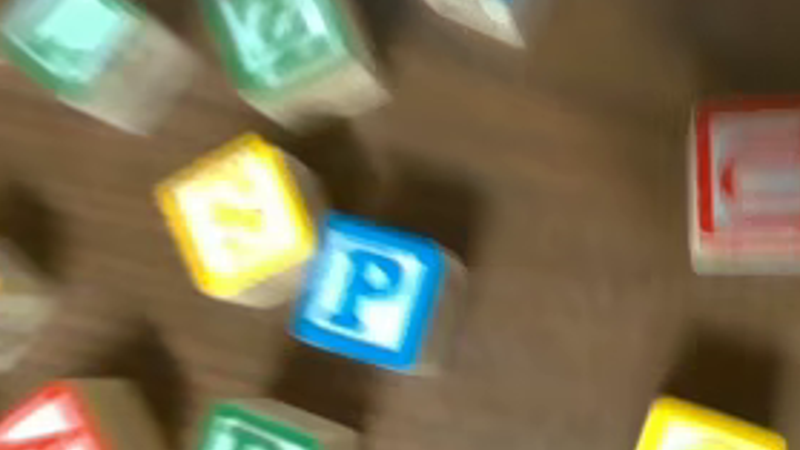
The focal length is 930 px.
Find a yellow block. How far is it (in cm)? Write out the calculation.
Location: (233, 204)
Opposite edges: (210, 155), (269, 279)
Apparent span = sqrt((269 - 210)**2 + (279 - 155)**2) = 137 px
Real span ~ 3.4 cm
Depth = focal length * real span / apparent span = 930 * 3.4 / 137 = 23.1 cm
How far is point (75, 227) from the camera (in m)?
0.27
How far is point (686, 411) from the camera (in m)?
0.20
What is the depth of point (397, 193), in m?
0.25
